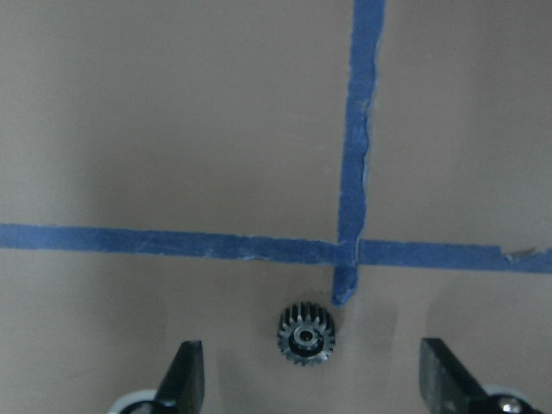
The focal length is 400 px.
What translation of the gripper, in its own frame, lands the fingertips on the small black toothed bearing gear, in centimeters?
0.2 cm left, 1.3 cm up and 0.8 cm back, gripper frame.
